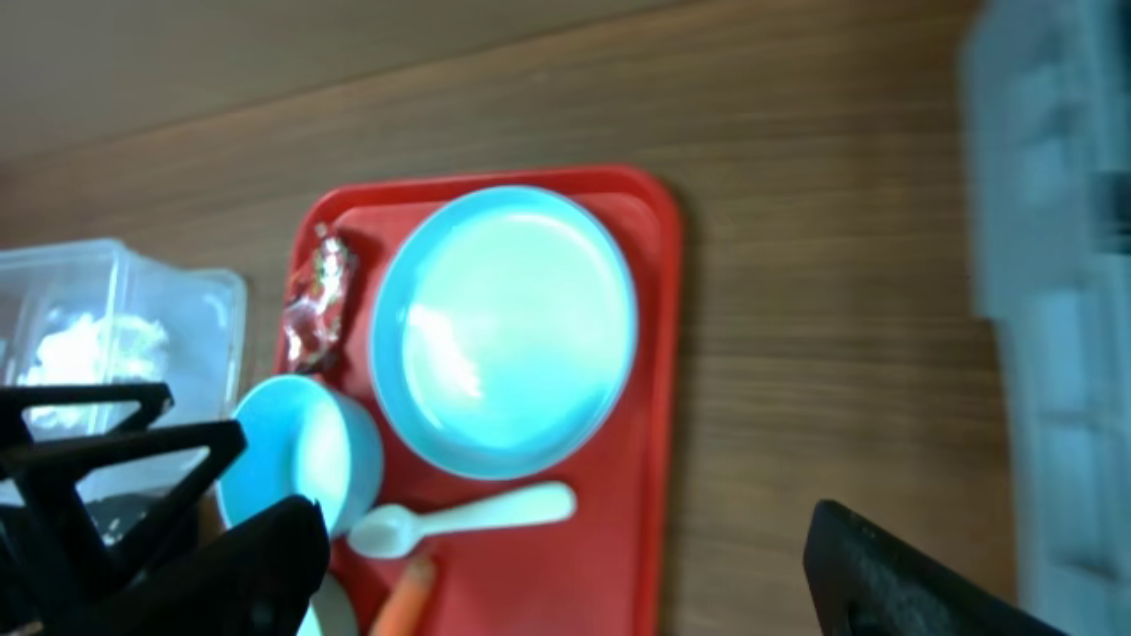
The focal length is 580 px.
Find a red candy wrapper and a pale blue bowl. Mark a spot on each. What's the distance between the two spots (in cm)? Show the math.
Red candy wrapper: pixel (320, 281), depth ≈ 42.6 cm
Pale blue bowl: pixel (504, 315), depth ≈ 37.8 cm
Offset in the image plane ≈ 14.4 cm
Depth offset = 42.6 − 37.8 = 4.8 cm
Total distance = √(offset in the image plane² + depth offset²) = √(14.4² + 4.8²) = 15.2 cm
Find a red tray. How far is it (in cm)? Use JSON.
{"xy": [555, 580], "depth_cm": 33.6}
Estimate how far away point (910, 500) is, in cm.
28.0
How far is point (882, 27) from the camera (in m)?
0.325
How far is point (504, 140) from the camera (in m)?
0.407
